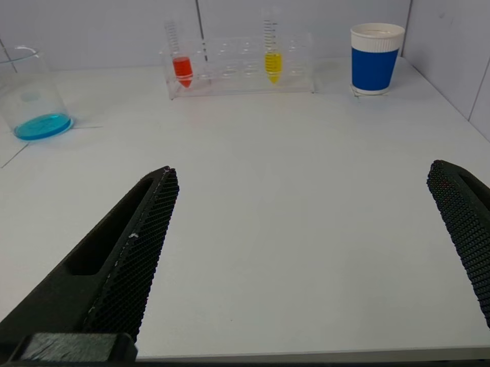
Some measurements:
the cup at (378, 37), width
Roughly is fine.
6 centimeters

